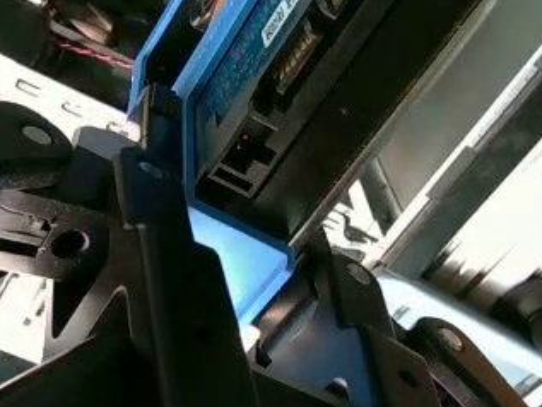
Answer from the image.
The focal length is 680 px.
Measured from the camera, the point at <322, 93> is 13 cm away.
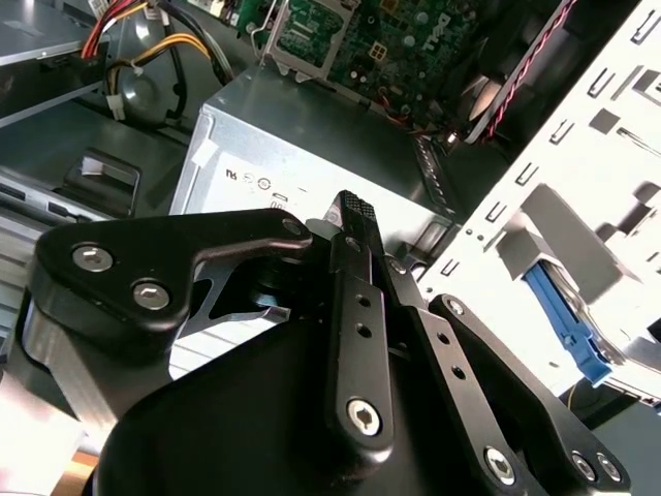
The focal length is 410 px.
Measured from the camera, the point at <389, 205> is 21 cm away.
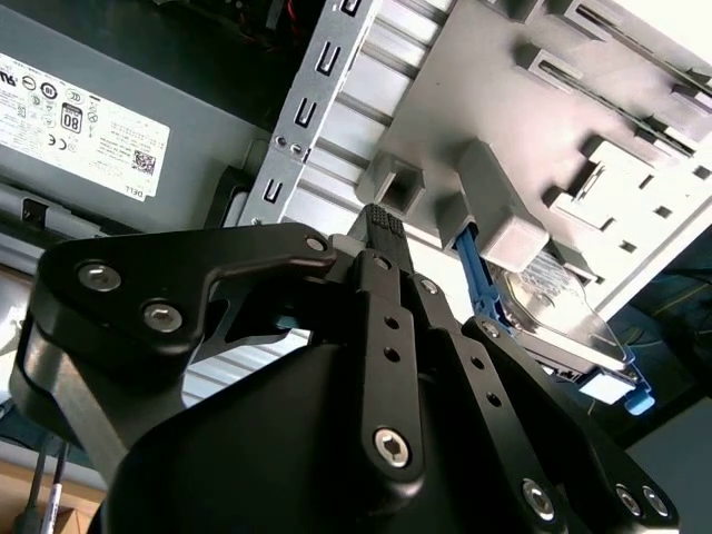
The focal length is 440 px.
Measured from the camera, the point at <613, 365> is 27 cm away.
